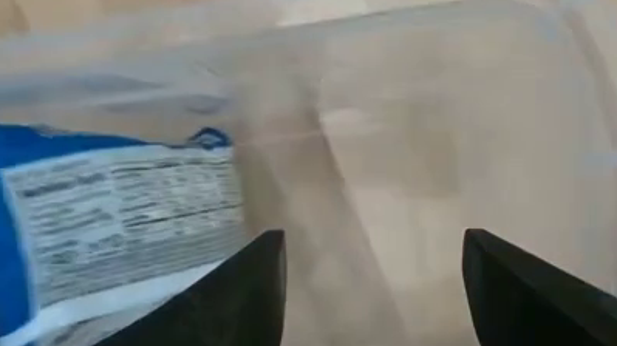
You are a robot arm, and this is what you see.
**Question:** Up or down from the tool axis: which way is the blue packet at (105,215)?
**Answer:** Down

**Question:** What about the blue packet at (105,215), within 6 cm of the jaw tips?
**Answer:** No

